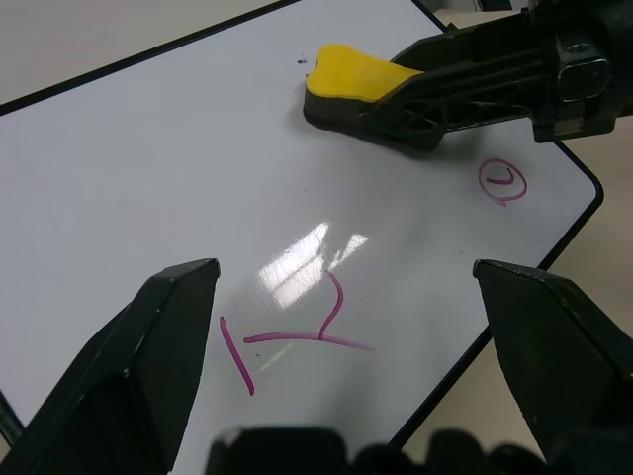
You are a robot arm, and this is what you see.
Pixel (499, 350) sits 0.093 m from the camera.
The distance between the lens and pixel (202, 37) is 0.211 m.
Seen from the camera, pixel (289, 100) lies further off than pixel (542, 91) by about 0.068 m.
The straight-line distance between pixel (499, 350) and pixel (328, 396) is 0.076 m.
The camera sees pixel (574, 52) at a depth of 0.128 m.
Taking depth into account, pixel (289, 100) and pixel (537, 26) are 0.117 m apart.
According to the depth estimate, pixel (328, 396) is 0.149 m from the camera.
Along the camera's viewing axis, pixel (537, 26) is 0.139 m out.
